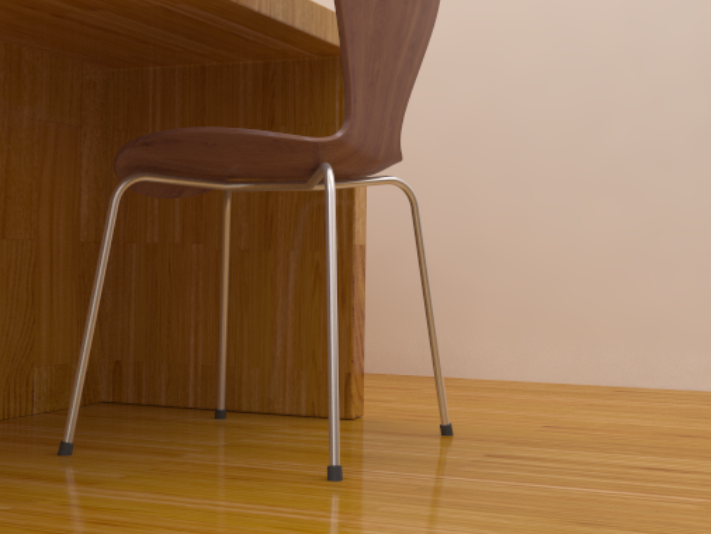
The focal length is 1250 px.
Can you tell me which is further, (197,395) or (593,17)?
(593,17)

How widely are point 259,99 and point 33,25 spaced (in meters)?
0.40

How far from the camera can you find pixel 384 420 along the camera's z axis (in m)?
1.90

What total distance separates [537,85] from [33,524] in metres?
1.71

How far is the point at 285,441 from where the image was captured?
1663mm

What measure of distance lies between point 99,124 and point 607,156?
1.04 meters

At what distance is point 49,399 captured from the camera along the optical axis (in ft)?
6.34

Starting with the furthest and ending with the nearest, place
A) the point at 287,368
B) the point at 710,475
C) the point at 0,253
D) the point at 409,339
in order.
the point at 409,339, the point at 287,368, the point at 0,253, the point at 710,475

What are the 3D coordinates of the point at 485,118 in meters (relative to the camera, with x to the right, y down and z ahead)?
(0.27, -0.31, 2.62)

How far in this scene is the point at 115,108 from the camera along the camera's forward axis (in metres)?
2.06

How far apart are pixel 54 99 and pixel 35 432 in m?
0.54

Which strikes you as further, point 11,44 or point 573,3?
point 573,3

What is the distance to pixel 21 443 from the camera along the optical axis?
160 cm

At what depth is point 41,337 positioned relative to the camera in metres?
1.91

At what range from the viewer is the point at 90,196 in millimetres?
2027

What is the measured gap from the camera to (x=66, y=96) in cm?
196

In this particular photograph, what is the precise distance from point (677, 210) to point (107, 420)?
1231 millimetres

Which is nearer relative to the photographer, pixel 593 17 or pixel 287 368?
pixel 287 368

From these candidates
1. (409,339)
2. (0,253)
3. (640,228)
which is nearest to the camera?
(0,253)

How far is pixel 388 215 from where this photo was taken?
8.84ft

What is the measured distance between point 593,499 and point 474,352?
4.35ft

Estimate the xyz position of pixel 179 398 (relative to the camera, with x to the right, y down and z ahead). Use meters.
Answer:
(-0.29, 0.21, 2.01)

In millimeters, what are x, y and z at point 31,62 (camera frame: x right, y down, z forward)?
(-493, -311, 1873)
